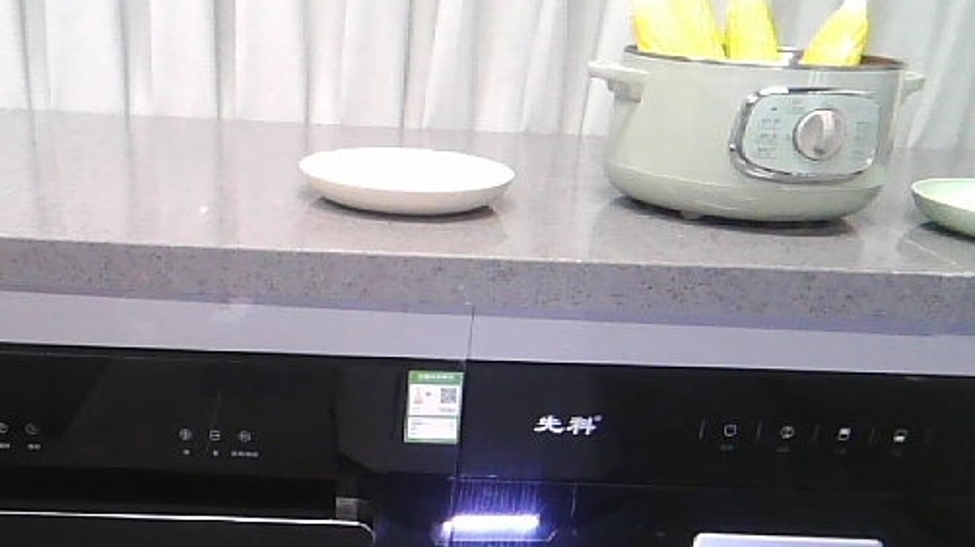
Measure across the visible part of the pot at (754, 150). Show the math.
Real size ~ 12.5 cm
Endpoints: (753, 220), (756, 63)
Apparent size = sqrt((756 - 753)**2 + (220 - 63)**2) = 157 px
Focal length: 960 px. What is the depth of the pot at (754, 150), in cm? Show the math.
Distance from the camera = focal length * real size / apparent size = 960 * 12.5 / 157 = 76.4 cm
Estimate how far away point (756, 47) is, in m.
0.910
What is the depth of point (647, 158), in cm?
83.8
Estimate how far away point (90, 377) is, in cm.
76.2
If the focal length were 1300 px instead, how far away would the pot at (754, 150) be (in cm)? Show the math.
Distance from the camera = focal length * real size / apparent size = 1300 * 12.5 / 157 = 103.5 cm
